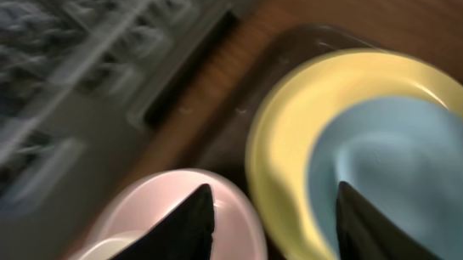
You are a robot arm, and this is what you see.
Does the direction the gripper faces take it within 0.04 m of the brown tray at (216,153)? Yes or no? no
The round yellow plate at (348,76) closer than 0.089 m to the fingertips? Yes or no? no
For alignment with the blue bowl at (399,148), what lateral step should the arm take (m)? No need to be exact. right: 0.10
